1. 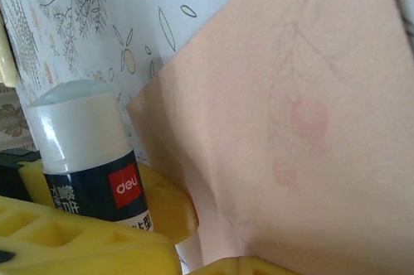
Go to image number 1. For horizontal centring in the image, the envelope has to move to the left.
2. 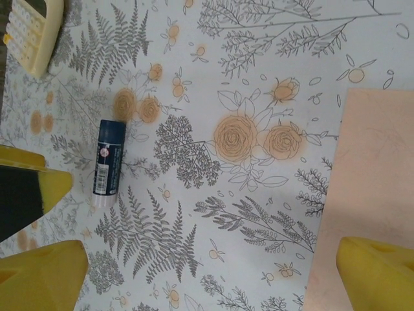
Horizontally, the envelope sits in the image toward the right.
